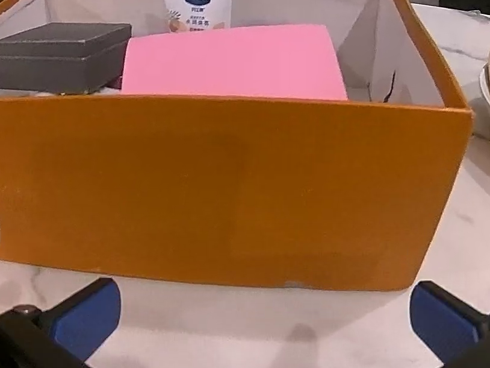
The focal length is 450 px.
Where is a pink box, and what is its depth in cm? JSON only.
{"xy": [262, 61], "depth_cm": 20.9}
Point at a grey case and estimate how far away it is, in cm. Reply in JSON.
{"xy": [58, 56], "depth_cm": 23.6}
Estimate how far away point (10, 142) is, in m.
0.181
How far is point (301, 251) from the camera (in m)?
0.217
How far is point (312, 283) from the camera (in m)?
0.237
